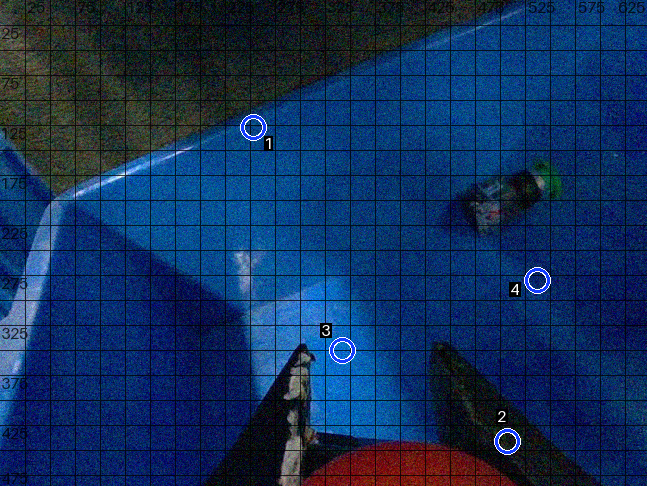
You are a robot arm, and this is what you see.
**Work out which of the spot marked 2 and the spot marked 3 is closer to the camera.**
Pretty sure it's the spot marked 2.

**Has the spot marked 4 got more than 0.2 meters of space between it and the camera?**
Yep

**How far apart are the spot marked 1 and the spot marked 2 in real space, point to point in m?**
About 0.278 meters, straight-line.

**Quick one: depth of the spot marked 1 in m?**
Somewhere near 0.311 meters.

